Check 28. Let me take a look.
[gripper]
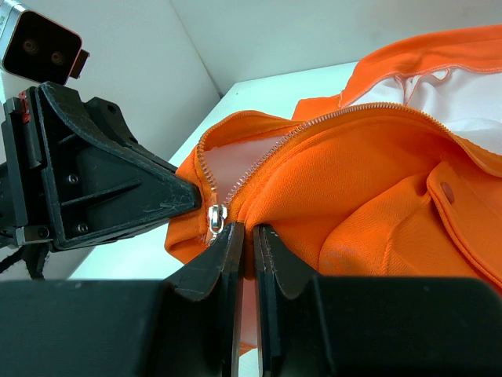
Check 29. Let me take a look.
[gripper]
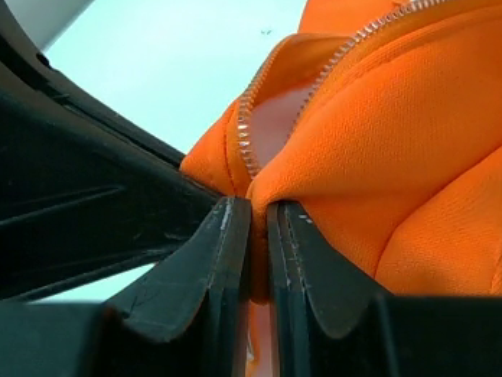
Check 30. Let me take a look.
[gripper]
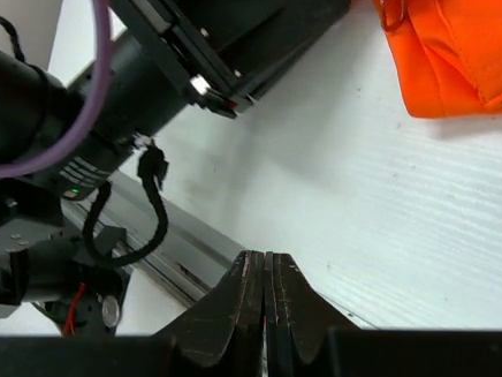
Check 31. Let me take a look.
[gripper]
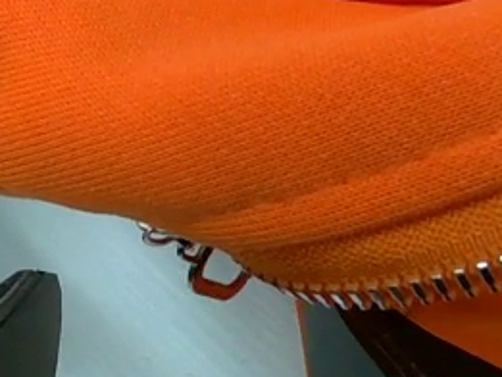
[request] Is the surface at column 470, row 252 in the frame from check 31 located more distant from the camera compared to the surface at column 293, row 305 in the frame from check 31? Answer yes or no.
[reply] no
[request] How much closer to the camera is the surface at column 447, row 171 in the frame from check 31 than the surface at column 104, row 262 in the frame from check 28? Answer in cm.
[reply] 50.4 cm
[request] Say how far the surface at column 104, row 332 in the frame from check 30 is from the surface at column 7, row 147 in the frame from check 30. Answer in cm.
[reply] 25.4 cm
